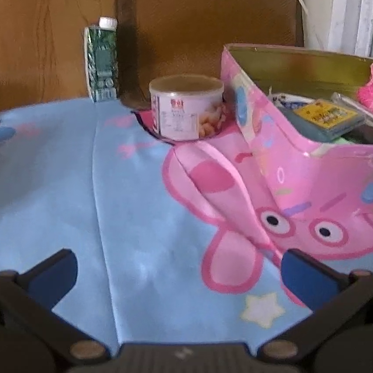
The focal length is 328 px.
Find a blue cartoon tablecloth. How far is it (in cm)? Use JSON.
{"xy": [97, 207], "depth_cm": 26.1}
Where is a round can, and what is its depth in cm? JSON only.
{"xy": [186, 106], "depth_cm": 33.9}
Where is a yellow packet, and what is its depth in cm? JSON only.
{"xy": [328, 115], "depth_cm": 32.6}
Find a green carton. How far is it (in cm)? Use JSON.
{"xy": [100, 63], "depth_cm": 47.1}
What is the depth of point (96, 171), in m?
0.308
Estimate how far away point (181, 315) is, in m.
0.181
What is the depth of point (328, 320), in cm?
6.6
